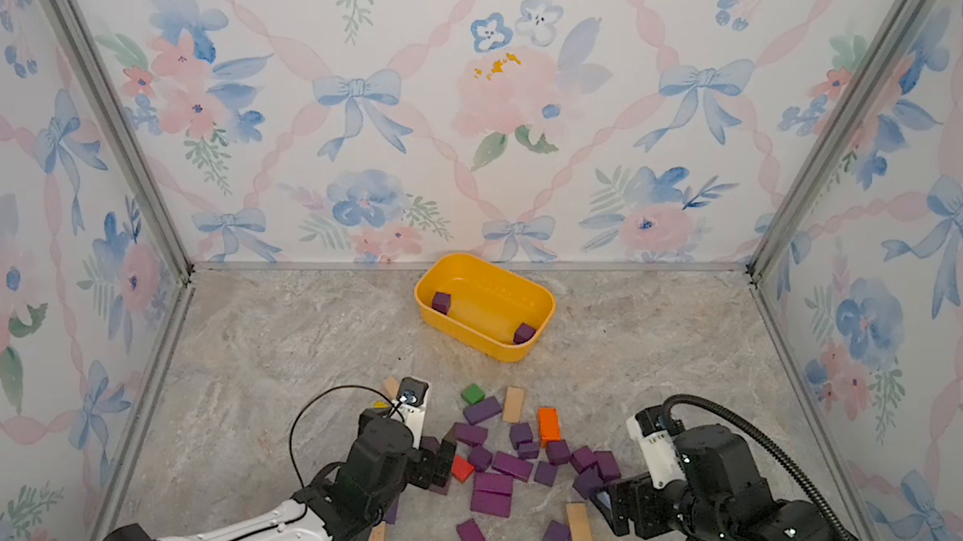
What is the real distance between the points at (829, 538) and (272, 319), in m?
0.926
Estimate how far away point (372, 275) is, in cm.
122.4
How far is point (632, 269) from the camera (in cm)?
125.6
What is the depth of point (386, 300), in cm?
118.0
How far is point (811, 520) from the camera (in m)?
0.553
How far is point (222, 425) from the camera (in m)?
1.003
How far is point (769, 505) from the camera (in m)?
0.602
